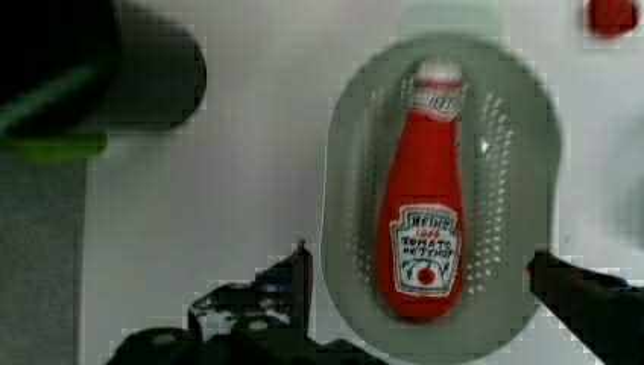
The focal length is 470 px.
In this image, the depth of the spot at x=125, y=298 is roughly 39.3 cm.
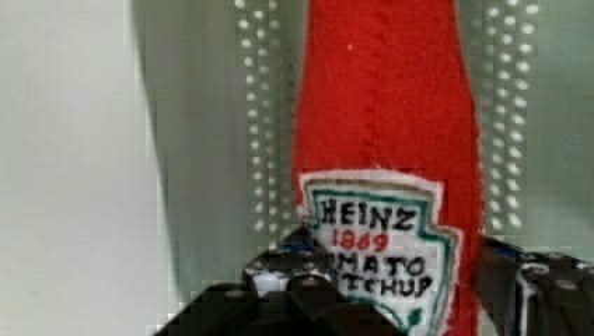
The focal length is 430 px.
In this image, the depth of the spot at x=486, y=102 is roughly 17.5 cm.
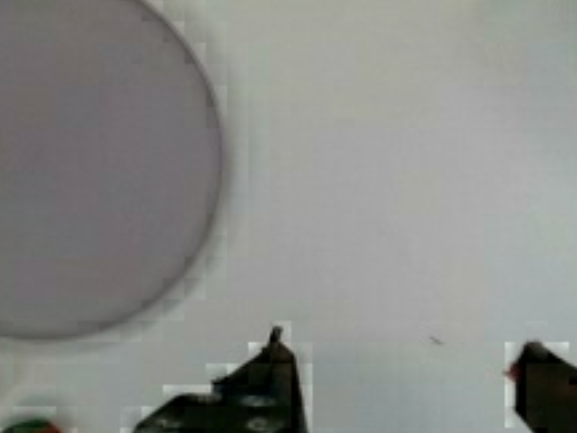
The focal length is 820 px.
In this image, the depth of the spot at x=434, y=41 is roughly 56.7 cm.
